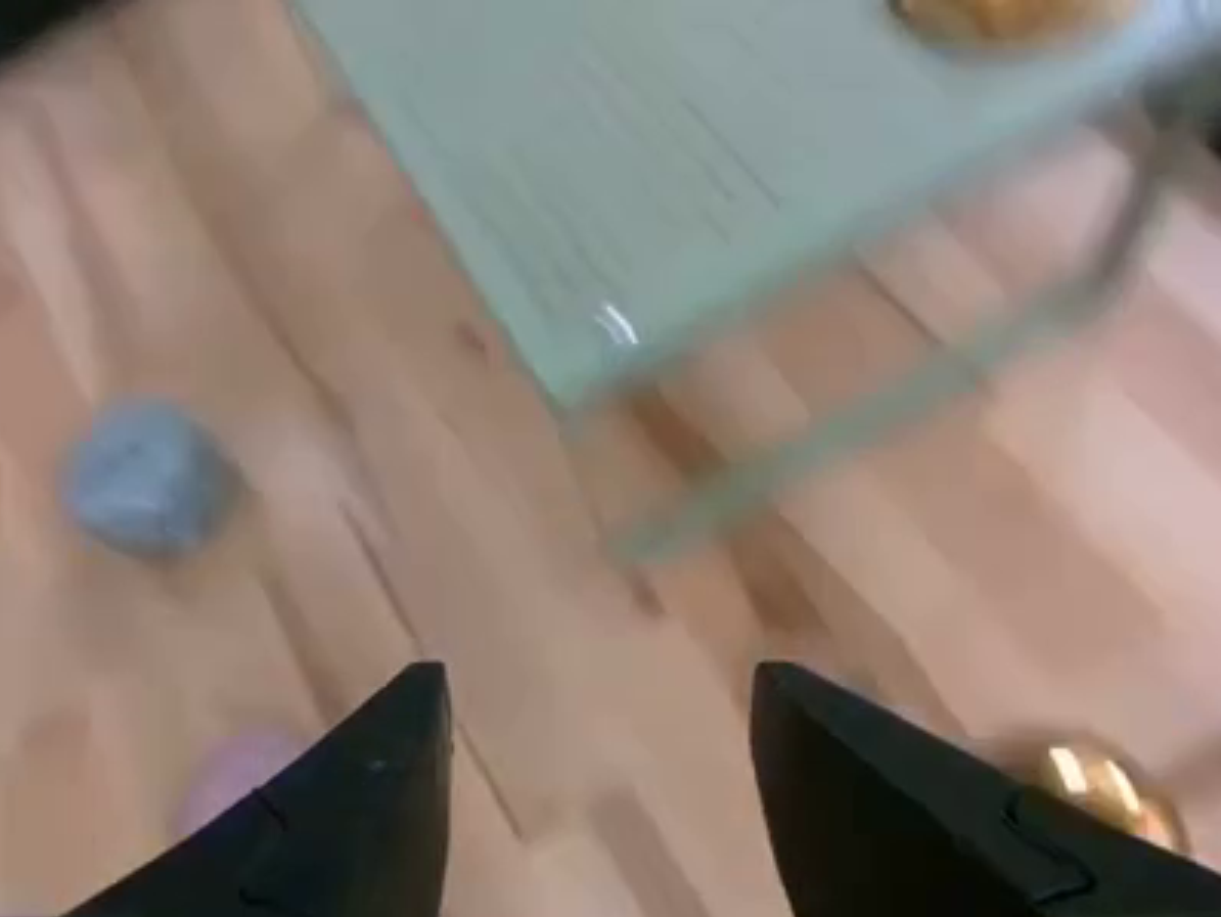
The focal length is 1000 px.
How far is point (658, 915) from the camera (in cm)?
32.5
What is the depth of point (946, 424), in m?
0.37
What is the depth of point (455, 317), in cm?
43.9
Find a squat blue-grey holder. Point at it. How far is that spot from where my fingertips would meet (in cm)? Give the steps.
Where the fingertips would meet: at (627, 718), depth: about 10.9 cm
Squat blue-grey holder: at (148, 476), depth: about 39.2 cm
Ahead = object depth - fingertip depth = 39.2 - 10.9 = 28.3 cm
Right of the fingertips: about -16.0 cm
Down from the fingertips: about -4.6 cm
Distance = sqrt(ahead^2 + right^2 + down^2) = sqrt(28.3^2 + (-16.0)^2 + (-4.6)^2) = 32.8 cm
